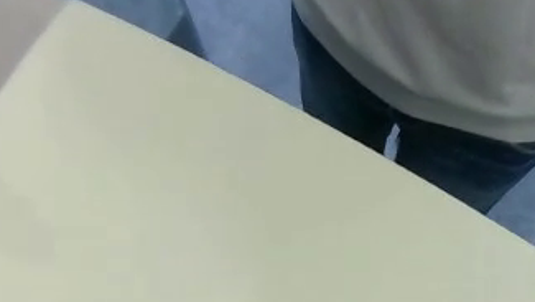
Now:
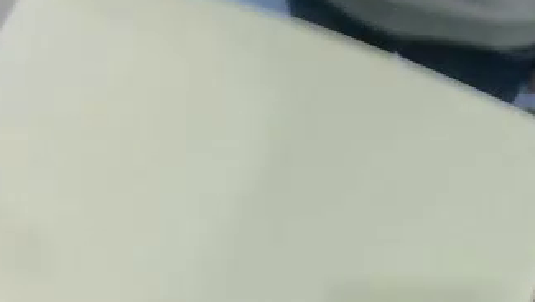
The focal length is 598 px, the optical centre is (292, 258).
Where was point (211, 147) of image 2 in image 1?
[215, 237]
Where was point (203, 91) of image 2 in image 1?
[214, 177]
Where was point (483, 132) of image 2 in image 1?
[487, 256]
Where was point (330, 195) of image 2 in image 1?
out of view
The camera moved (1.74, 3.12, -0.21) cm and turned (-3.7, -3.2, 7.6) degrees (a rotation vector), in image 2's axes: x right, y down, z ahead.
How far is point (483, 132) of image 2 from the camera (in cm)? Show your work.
Match in image 1: (487, 256)
Lens distortion: too large to triangulate
Depth ~ 30.0 cm
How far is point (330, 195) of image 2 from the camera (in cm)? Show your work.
Match in image 1: out of view, so can't triangulate
Depth ~ 29.6 cm
